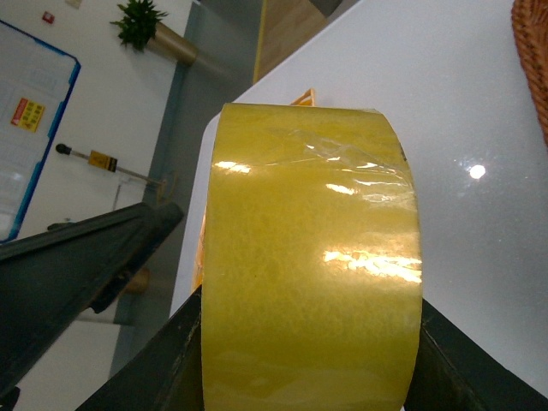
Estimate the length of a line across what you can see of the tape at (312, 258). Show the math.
Actual span ≈ 4.6 cm
Edges: (201, 257), (420, 257)
Span in pixels = 420 - 201 = 219 px
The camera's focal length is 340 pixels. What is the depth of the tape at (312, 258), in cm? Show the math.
Distance from the camera = focal length * actual span / span in pixels = 340 * 4.6 / 219 = 7.1 cm
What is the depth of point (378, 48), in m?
0.53
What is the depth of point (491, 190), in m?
0.34
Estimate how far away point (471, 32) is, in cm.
40.7
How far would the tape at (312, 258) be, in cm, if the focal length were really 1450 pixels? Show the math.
Distance from the camera = focal length * actual span / span in pixels = 1450 * 4.6 / 219 = 30.5 cm
